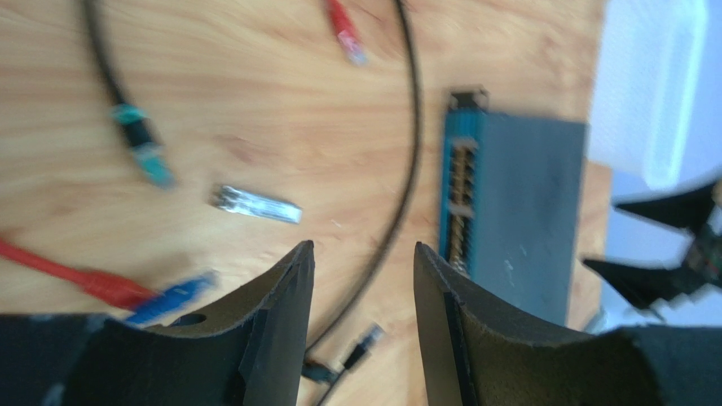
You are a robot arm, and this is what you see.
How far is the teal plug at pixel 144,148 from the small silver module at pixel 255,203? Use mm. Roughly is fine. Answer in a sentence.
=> Measured point to point, the teal plug at pixel 144,148 and the small silver module at pixel 255,203 are 73 millimeters apart.
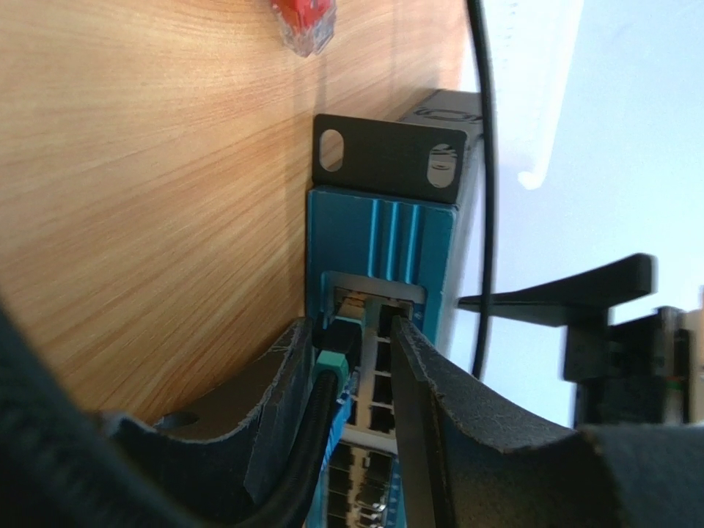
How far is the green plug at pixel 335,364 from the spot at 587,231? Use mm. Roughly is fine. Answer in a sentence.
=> Measured point to point, the green plug at pixel 335,364 and the spot at 587,231 are 736 millimeters apart.
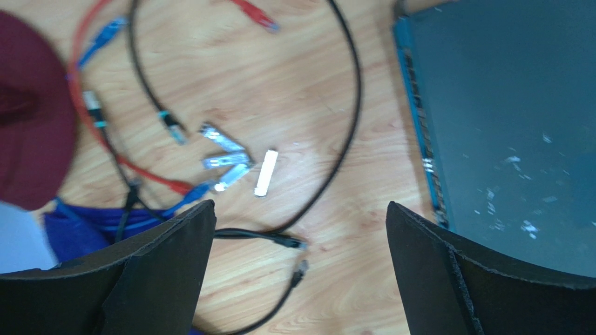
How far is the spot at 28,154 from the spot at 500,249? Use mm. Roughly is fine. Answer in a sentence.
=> Measured point to point, the spot at 28,154 and the spot at 500,249 are 544 millimeters apart.
